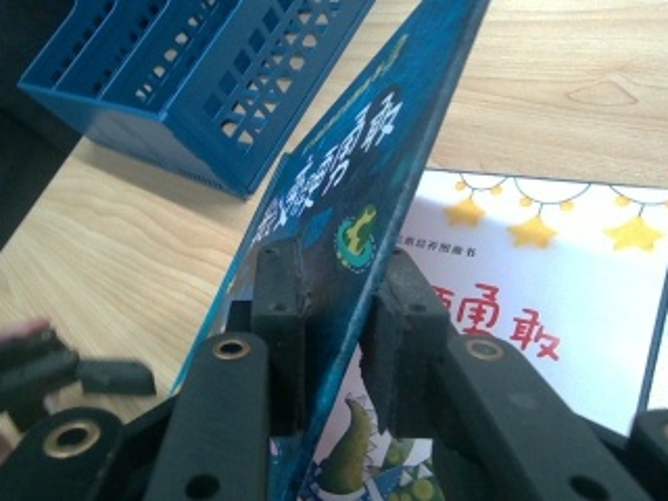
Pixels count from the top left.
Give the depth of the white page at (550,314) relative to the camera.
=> 8.1 in
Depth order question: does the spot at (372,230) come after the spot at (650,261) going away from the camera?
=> no
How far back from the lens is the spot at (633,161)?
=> 8.7 in
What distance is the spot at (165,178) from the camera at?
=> 14.8 in
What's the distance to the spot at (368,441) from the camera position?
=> 8.2 in
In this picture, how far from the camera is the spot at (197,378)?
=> 2.5 in
